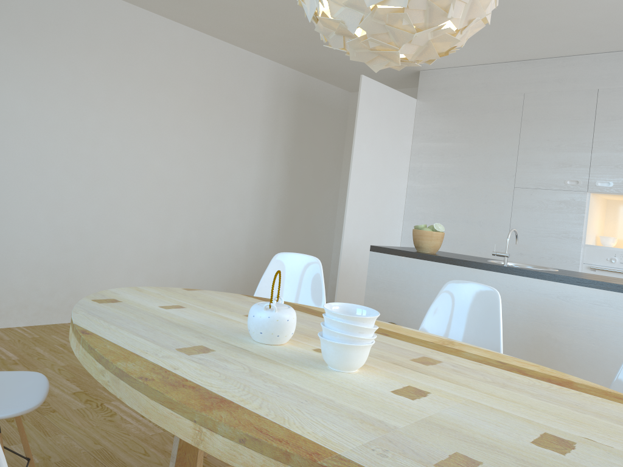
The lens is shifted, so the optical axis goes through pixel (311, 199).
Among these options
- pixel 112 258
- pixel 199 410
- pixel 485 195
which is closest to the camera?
pixel 199 410

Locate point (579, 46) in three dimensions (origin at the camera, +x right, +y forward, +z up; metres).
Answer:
(2.17, 4.35, 1.24)

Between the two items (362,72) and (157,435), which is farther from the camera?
(362,72)

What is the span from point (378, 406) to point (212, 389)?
360 mm

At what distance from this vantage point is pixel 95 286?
14.8ft

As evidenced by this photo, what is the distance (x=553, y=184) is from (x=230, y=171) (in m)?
3.04

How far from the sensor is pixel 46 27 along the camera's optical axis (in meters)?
4.08

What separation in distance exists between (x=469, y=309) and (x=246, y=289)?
147 inches

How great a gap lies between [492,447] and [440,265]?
227 cm

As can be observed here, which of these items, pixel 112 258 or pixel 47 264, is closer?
pixel 47 264

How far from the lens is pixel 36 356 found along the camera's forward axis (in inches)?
136

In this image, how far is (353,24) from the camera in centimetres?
148

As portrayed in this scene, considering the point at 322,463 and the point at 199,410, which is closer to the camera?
the point at 322,463

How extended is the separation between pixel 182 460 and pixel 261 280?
105 cm

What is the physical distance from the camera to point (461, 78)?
524 cm

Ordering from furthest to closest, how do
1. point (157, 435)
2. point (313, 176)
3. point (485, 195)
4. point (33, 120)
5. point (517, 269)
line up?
point (313, 176)
point (485, 195)
point (33, 120)
point (517, 269)
point (157, 435)

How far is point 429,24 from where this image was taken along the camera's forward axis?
144cm

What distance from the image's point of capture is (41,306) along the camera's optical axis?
4197 mm

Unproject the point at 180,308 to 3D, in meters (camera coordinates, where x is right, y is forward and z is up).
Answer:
(-0.47, 1.94, -0.39)

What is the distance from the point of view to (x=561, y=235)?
4505mm

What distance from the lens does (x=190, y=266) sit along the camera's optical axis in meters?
5.23

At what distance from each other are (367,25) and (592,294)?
199 centimetres

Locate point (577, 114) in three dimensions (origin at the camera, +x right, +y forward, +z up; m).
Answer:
(2.23, 4.51, 0.71)
